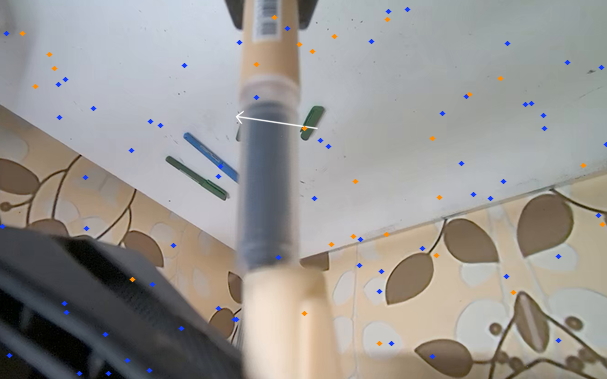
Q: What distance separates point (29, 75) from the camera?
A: 43.3 centimetres.
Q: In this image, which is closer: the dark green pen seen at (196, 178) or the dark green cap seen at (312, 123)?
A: The dark green cap.
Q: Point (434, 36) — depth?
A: 35.6 centimetres.
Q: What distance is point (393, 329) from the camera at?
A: 58.6 centimetres.
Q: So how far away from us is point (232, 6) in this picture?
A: 6.9 centimetres.
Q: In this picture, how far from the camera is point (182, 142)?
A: 51.2 centimetres.
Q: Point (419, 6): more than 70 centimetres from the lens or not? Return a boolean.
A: False
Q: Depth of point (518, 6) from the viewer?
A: 32.9 centimetres.
